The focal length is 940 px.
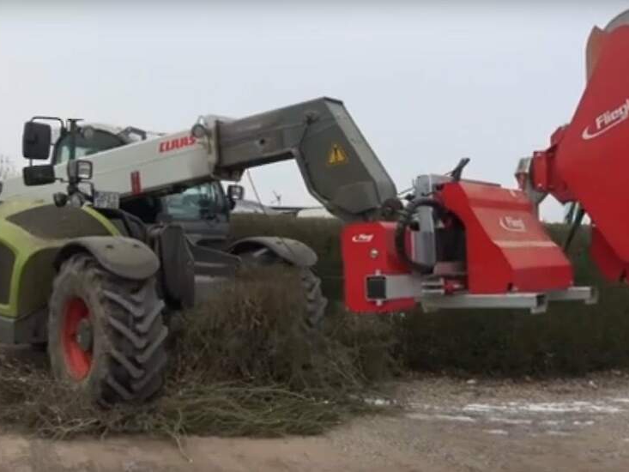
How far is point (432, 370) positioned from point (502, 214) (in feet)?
14.3

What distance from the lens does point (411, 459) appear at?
247 inches

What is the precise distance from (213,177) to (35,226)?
1499 millimetres

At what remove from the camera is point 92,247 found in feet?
22.0

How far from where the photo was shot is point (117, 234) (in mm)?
7457

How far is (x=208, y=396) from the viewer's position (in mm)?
6659

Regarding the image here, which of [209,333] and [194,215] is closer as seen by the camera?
[209,333]

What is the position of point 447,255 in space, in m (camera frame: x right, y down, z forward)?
(0.91, 0.13, 6.43)

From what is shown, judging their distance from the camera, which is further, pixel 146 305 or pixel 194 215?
pixel 194 215

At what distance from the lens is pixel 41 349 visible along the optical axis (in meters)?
8.49

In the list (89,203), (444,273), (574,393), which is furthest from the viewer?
(574,393)

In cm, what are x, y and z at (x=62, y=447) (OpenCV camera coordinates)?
(-162, 136, 599)

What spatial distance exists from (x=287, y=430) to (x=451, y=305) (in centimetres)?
146

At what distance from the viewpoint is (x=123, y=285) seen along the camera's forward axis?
6.60 meters

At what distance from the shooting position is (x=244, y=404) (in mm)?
6761

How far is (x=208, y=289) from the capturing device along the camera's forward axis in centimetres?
772

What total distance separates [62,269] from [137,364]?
3.66 ft

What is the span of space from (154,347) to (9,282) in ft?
5.63

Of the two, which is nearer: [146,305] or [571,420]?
[146,305]

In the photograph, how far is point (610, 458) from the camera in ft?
21.7

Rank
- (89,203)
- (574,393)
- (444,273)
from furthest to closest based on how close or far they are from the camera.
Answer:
(574,393) > (89,203) > (444,273)

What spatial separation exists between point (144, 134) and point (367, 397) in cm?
348

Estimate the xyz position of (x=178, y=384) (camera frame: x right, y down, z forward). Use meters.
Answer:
(-1.00, 1.09, 6.86)
